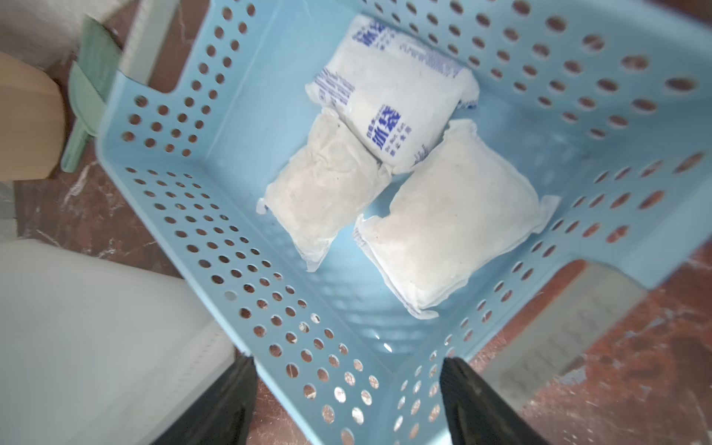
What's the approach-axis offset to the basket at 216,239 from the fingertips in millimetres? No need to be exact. 111 millimeters
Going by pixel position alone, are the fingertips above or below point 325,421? Above
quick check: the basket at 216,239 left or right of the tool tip Left
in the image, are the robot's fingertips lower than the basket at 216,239 Yes
